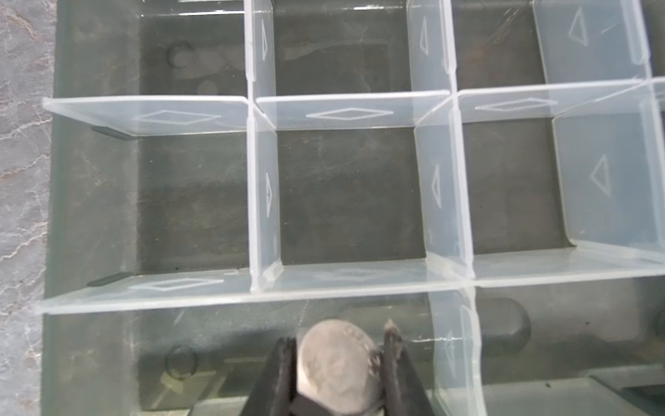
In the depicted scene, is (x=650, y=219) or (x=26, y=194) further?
(x=26, y=194)

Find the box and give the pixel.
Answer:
[94, 30]

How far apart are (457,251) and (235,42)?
142 mm

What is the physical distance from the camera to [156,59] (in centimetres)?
17.0

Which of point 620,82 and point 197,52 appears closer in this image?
point 620,82

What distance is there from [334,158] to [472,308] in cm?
8.9

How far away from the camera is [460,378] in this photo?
136 millimetres

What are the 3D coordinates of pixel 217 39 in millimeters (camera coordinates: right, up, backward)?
(-60, 83, -170)

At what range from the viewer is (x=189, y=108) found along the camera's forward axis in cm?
12.9

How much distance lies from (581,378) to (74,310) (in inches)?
8.66

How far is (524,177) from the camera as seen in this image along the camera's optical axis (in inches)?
6.89

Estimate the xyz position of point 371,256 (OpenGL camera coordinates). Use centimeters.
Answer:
(1.9, -2.1, -17.1)

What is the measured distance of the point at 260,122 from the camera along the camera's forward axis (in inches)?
5.01

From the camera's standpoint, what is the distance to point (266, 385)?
0.08m

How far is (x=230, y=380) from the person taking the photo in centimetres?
17.1

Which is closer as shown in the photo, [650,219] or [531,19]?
[650,219]

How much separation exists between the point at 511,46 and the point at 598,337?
5.69 inches

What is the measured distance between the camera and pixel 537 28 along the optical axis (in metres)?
0.17
